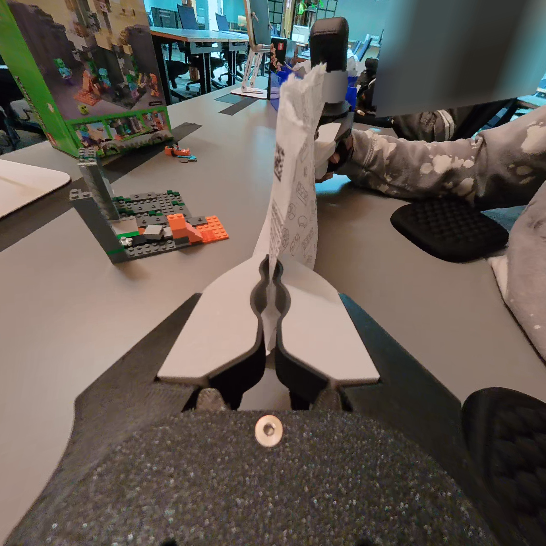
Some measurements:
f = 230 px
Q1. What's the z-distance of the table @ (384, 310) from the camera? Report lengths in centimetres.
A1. 24.1 centimetres

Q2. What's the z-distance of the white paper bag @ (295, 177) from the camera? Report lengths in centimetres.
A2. 9.7 centimetres

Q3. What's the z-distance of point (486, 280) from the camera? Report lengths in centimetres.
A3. 29.6 centimetres

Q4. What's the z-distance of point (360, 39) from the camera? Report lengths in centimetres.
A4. 490.4 centimetres

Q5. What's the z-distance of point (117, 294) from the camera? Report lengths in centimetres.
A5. 21.5 centimetres

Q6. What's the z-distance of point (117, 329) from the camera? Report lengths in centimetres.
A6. 19.2 centimetres

